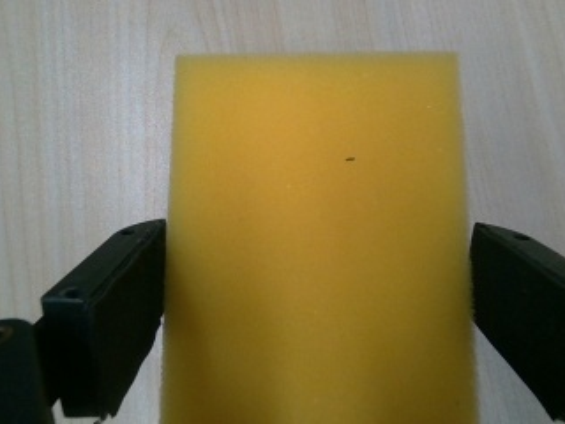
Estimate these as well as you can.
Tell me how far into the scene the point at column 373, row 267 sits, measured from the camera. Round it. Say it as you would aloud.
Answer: seven centimetres
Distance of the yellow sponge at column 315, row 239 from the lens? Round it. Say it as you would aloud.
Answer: seven centimetres
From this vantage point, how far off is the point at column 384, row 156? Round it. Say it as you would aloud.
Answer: eight centimetres
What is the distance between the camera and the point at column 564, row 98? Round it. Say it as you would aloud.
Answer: thirteen centimetres
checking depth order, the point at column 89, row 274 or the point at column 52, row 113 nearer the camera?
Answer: the point at column 89, row 274
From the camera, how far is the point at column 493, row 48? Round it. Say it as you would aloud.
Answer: thirteen centimetres
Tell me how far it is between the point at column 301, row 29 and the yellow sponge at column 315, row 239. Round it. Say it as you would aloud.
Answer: nine centimetres
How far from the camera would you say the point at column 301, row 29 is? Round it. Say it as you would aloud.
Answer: thirteen centimetres
